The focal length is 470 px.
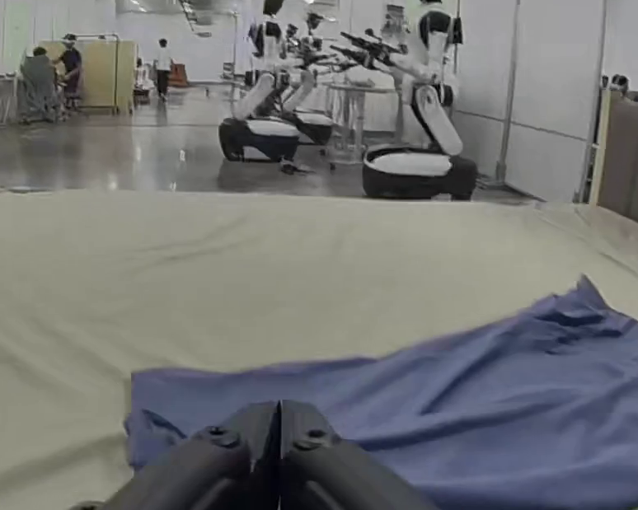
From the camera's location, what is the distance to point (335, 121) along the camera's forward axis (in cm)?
537.3

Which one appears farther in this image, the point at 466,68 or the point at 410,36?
the point at 466,68

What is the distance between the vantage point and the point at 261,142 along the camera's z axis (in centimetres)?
391.1

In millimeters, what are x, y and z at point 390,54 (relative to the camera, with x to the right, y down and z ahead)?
(417, -1113, 2450)

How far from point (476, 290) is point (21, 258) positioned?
72.5cm

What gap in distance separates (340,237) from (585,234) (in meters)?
0.640

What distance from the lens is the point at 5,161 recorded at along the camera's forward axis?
12.477ft

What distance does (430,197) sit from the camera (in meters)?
2.787

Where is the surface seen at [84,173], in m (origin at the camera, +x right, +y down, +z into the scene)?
(-1.941, -0.651, 3.512)

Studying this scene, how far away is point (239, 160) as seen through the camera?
408.9cm

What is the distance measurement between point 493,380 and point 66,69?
7.980m

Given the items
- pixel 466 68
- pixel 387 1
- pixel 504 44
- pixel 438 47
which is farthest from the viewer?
pixel 387 1

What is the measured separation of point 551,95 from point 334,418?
3.335 m

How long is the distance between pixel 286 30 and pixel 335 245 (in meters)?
3.625

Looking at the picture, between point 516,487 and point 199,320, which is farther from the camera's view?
point 199,320

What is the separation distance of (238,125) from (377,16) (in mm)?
3212

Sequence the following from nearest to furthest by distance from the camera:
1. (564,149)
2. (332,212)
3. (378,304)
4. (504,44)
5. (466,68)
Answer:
1. (378,304)
2. (332,212)
3. (564,149)
4. (504,44)
5. (466,68)

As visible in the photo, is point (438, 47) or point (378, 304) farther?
point (438, 47)

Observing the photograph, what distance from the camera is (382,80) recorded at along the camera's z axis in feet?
12.706

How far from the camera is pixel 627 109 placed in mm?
1189

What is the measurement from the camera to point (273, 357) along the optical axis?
494mm

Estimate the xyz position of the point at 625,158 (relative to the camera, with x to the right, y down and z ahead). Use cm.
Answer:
(93.8, -26.5, 121.7)

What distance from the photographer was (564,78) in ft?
9.261
